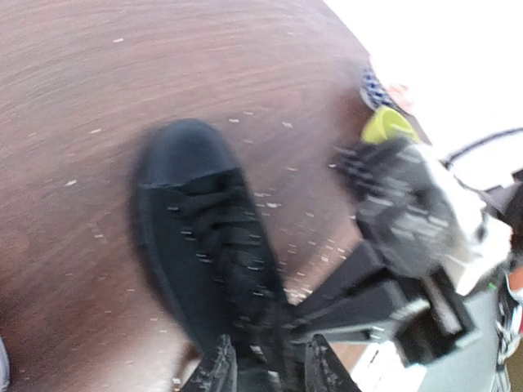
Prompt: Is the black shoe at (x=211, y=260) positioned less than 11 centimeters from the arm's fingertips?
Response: Yes

